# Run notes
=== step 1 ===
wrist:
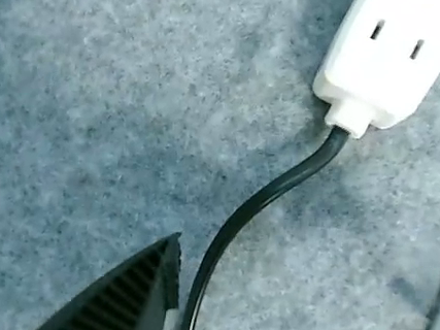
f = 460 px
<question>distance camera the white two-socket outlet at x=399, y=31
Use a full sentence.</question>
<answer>The camera depth at the white two-socket outlet at x=399, y=31 is 15.4 centimeters.</answer>
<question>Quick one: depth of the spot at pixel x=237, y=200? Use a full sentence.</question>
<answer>The camera is separated from the spot at pixel x=237, y=200 by 16.8 centimeters.</answer>
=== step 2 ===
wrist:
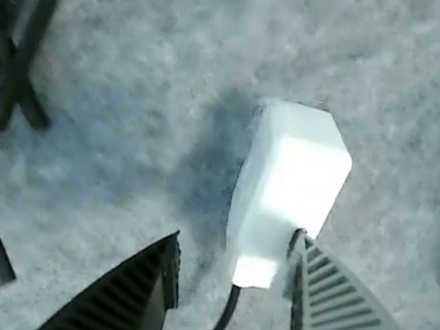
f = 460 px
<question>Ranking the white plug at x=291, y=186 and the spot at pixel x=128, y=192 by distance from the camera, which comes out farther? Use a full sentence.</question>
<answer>As for the white plug at x=291, y=186 and the spot at pixel x=128, y=192, the farther away is the spot at pixel x=128, y=192.</answer>
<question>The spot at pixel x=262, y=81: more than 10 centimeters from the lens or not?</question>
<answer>Yes.</answer>
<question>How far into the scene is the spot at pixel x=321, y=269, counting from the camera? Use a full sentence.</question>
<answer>From the lens, the spot at pixel x=321, y=269 is about 11.0 centimeters away.</answer>
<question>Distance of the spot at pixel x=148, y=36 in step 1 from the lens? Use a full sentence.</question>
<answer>The camera sees the spot at pixel x=148, y=36 in step 1 at a depth of 19.4 centimeters.</answer>
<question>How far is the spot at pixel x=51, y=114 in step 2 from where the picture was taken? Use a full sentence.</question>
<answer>The camera sees the spot at pixel x=51, y=114 in step 2 at a depth of 14.1 centimeters.</answer>
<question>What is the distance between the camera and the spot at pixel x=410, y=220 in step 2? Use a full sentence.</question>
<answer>The distance from the camera to the spot at pixel x=410, y=220 in step 2 is 17.1 centimeters.</answer>
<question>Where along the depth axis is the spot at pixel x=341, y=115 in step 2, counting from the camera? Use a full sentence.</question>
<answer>From the lens, the spot at pixel x=341, y=115 in step 2 is about 15.2 centimeters away.</answer>
